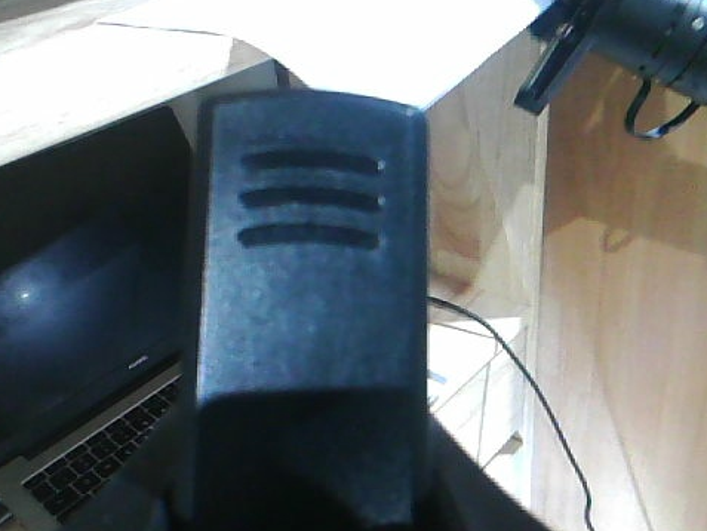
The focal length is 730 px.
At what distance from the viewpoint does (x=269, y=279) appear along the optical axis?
9.3 centimetres

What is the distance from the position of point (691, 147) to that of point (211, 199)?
2.008 feet

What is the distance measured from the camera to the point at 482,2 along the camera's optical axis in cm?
42.2

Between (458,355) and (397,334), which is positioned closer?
(397,334)

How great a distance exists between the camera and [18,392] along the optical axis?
0.61 metres

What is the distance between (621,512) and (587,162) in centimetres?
41.7

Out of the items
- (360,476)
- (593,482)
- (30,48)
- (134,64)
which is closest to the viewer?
(360,476)

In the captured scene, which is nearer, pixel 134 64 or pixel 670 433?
pixel 134 64

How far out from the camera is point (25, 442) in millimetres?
610

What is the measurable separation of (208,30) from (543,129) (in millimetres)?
362

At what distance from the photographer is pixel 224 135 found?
0.10 meters

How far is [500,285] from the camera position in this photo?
2.557 feet

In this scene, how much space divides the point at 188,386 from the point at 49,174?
569mm

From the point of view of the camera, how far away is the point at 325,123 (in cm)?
9.8

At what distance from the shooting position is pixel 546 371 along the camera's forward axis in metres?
0.82

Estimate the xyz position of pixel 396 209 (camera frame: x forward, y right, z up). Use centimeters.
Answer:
(9.7, 0.6, 0.7)

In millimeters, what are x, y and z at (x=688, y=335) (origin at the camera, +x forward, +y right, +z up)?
(700, 304, -64)

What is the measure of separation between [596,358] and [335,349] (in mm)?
728

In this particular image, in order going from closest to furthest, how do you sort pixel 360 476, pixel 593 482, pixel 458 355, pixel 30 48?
pixel 360 476, pixel 30 48, pixel 458 355, pixel 593 482

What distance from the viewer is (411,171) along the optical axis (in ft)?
0.33

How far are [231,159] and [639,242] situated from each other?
0.65 m

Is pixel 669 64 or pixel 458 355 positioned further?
pixel 458 355

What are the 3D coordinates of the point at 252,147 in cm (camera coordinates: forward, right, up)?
(9.6, -1.3, 1.6)
